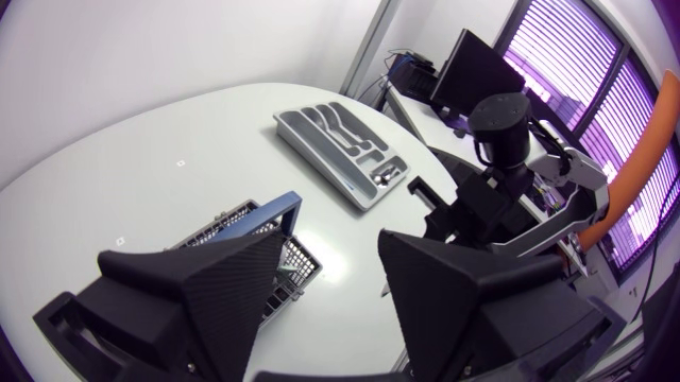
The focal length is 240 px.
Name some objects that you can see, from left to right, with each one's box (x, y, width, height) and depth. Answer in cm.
gray plastic basket: [172, 201, 150, 128]; 27.5 cm
gray cutlery tray: [273, 102, 137, 109]; 68.8 cm
metal spoon: [372, 166, 25, 22]; 66.7 cm
black computer monitor: [430, 30, 95, 86]; 106.3 cm

